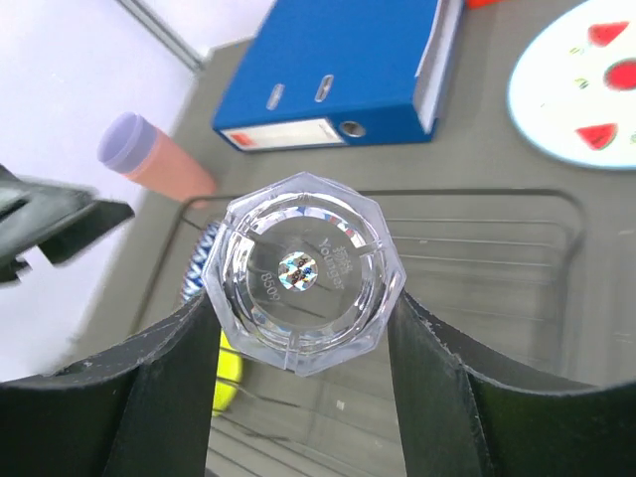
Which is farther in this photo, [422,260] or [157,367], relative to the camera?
[422,260]

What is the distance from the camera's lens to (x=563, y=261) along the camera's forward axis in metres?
0.330

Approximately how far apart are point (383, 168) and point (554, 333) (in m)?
0.254

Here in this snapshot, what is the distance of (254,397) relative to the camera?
1.425 feet

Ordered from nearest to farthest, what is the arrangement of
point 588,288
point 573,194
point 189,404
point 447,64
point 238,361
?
point 189,404 < point 588,288 < point 573,194 < point 238,361 < point 447,64

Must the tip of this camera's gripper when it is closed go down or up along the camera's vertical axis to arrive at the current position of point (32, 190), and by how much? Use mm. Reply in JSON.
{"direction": "up", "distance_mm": 50}

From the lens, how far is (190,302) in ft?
0.406

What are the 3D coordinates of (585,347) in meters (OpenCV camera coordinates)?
(0.208, 0.082, 0.299)

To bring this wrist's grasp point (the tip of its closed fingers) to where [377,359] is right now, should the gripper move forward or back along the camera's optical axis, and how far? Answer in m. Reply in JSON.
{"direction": "forward", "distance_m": 0.234}

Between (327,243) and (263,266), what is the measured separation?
0.023m

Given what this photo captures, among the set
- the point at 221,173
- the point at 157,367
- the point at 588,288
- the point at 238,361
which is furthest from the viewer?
the point at 221,173

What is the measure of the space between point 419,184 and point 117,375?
40.8cm

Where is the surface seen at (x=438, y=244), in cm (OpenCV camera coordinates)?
(12.3, 0.3, 39.6)

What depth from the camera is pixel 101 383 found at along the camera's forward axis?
6.2cm

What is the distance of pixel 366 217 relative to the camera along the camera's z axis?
0.128 meters

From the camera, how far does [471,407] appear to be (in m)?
0.071

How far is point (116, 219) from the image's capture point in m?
0.325

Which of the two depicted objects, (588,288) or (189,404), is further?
(588,288)

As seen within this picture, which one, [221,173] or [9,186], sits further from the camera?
[221,173]

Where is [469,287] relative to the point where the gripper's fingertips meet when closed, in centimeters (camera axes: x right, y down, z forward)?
(14.5, 2.3, 21.4)

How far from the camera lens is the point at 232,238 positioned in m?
0.131

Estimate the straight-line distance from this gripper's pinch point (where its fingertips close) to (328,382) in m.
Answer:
0.280

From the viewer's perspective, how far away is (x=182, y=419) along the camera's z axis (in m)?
0.094

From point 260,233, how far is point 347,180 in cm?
37.4

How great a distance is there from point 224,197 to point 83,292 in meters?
0.398

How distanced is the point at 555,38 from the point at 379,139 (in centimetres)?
20.8

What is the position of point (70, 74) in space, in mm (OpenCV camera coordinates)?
(-458, -310, 710)
